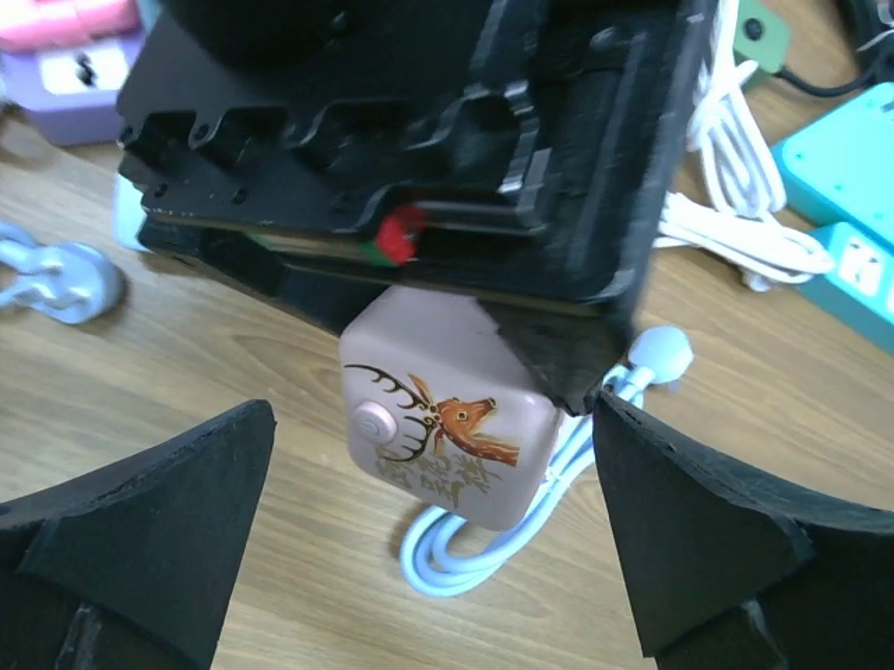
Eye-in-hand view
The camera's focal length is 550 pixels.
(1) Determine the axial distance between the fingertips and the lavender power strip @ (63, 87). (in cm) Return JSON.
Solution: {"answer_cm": 16.4}
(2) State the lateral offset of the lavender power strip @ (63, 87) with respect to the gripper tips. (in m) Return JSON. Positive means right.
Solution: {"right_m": -0.168}
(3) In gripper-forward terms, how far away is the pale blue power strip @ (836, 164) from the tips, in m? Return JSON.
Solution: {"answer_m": 0.265}
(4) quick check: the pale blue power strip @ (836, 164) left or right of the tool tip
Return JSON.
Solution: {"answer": "right"}
